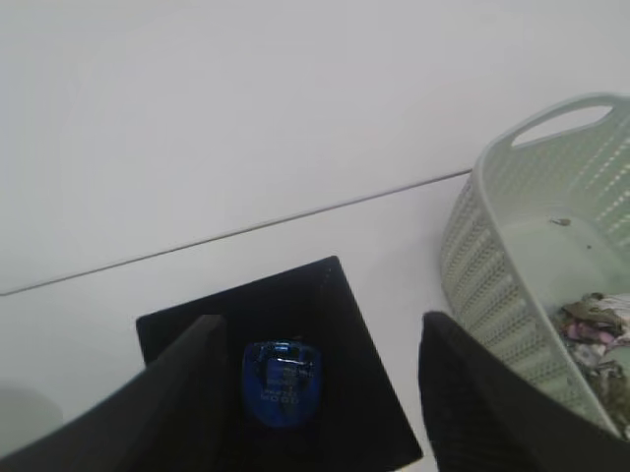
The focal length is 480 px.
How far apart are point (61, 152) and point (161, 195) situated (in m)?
0.068

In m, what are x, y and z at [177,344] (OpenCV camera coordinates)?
(-0.028, 0.026, 0.099)

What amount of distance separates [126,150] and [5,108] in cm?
8.2

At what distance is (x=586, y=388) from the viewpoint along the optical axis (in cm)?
17.7

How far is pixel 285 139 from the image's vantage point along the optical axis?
32.8cm

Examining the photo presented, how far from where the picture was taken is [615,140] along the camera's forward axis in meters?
0.279

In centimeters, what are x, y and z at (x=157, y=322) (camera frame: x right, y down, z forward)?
(-5.0, 3.3, 15.4)

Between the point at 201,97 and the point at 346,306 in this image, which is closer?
the point at 346,306

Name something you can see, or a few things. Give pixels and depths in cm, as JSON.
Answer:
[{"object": "pen holder", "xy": [365, 393], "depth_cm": 16.1}, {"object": "basket", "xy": [511, 256], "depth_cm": 20.1}]

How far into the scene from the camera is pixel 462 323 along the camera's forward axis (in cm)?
26.4

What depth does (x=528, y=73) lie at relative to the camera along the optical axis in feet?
1.285

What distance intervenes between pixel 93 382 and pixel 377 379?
157 millimetres

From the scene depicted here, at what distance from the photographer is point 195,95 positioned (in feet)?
1.099

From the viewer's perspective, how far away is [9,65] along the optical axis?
32.6cm

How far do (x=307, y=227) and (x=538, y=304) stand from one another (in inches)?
5.69

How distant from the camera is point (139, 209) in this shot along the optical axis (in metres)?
0.289

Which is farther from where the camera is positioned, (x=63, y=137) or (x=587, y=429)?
(x=63, y=137)

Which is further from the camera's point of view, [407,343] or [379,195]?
[379,195]
